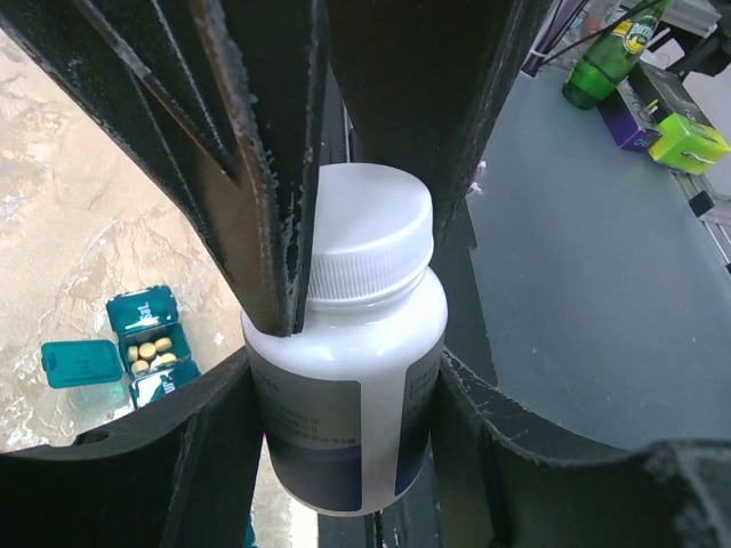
how far is point (368, 69) from point (225, 397) in real life
A rough figure will do.
Answer: Somewhere around 3 in.
quick q: point (664, 287) farther from cam than point (142, 484)? Answer yes or no.
Answer: yes
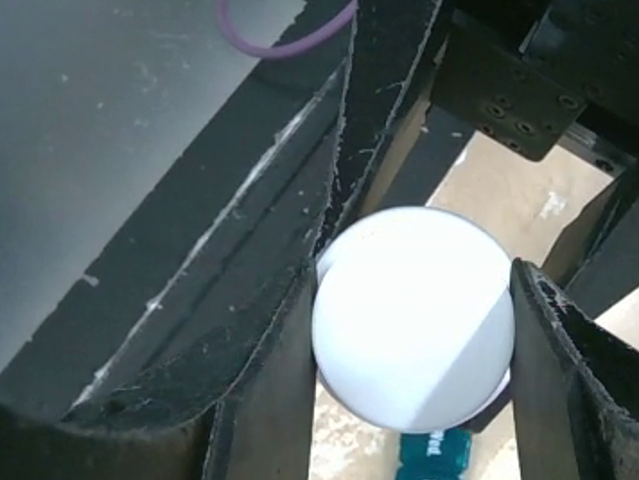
how far is point (551, 342) from point (598, 234) in real life
A rough figure will do.
Answer: Somewhere around 3 in.
quick q: point (512, 205) farther from cam than point (598, 234)? Answer yes or no.
Answer: yes
